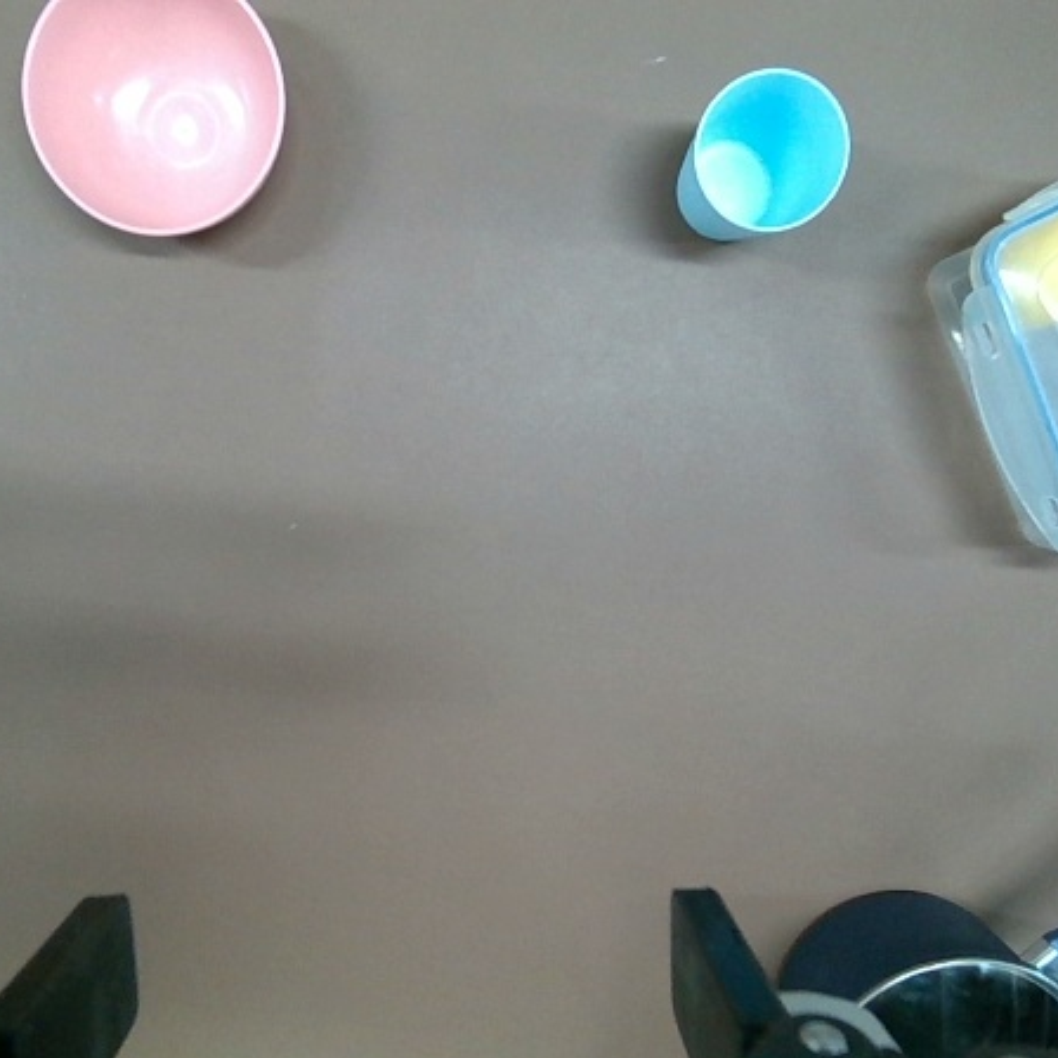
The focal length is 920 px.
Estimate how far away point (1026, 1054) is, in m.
0.10
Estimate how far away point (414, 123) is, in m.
0.52
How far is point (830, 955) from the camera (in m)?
0.57
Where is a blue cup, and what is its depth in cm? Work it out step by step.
Pixel: (768, 159)
Opposite edges: (763, 69), (763, 232)
Apparent size = 232 - 69 = 163 px
Actual size ≈ 8.6 cm
Depth = focal length · actual size / apparent size = 920 · 8.6 / 163 = 48.5 cm
